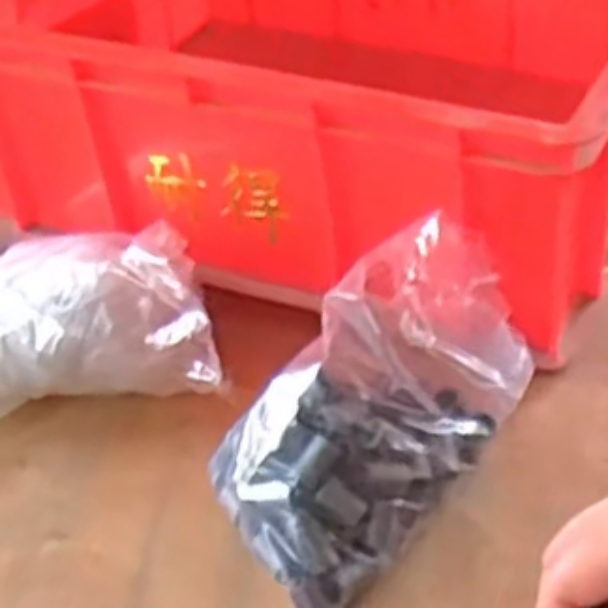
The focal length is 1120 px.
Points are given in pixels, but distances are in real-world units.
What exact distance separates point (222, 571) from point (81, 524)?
0.269 ft

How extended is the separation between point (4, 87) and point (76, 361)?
0.535 feet

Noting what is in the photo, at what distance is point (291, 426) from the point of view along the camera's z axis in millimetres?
462

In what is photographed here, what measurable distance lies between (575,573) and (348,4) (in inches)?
20.75

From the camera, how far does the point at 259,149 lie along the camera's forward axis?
54.3 cm

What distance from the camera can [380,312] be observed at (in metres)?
0.460

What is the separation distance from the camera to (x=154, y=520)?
528 millimetres

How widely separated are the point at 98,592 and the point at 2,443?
0.399 feet

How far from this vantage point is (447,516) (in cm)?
50.0

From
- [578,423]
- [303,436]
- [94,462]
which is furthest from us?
[94,462]

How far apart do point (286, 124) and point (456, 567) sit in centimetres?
21.2

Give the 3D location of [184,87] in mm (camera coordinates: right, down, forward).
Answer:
(-56, -102, 532)

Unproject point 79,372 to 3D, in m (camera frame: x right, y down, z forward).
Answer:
(-0.107, 0.032, 0.560)

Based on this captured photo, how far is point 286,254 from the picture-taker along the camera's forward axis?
59.0cm

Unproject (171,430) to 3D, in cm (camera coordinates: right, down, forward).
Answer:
(-6.4, 6.2, 56.6)

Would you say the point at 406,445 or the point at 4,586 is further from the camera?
the point at 4,586

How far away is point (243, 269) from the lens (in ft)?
2.001

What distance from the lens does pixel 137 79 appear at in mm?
544

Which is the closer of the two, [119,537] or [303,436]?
[303,436]

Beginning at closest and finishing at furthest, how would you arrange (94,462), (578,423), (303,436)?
(303,436), (578,423), (94,462)

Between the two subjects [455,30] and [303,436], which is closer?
[303,436]

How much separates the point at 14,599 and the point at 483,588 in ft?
0.677

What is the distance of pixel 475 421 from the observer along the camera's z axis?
1.580ft
